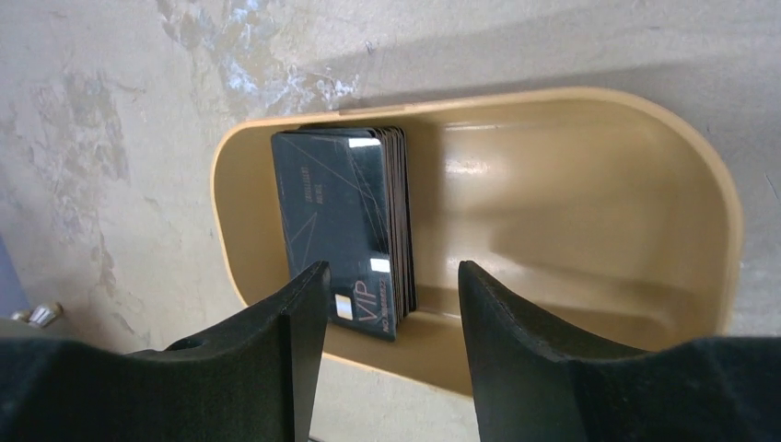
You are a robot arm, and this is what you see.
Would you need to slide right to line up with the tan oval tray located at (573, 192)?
Yes
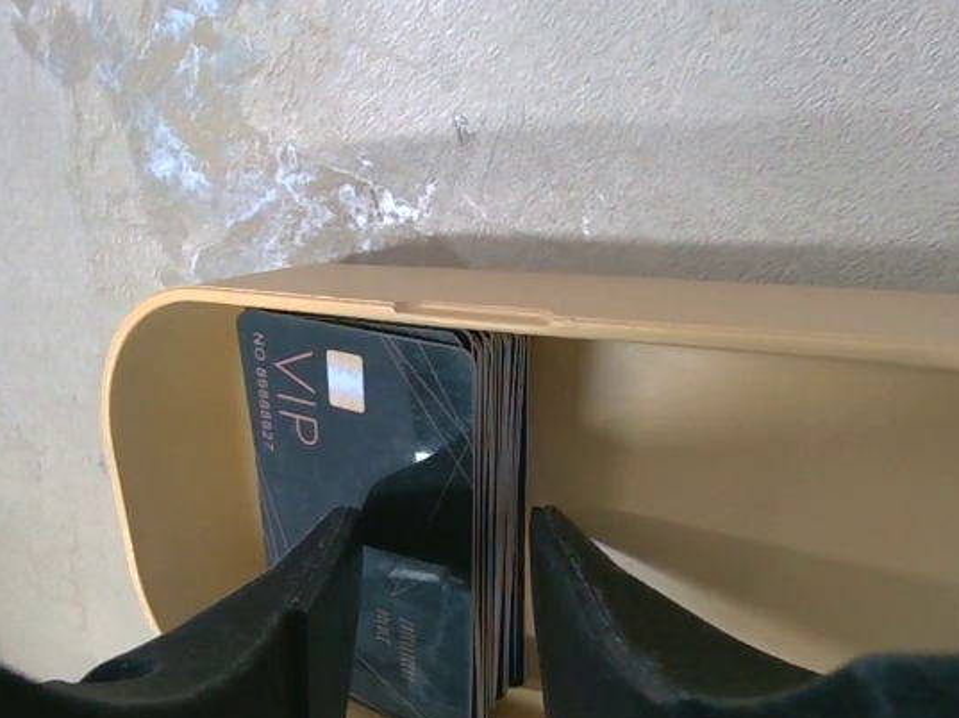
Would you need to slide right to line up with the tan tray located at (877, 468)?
Yes
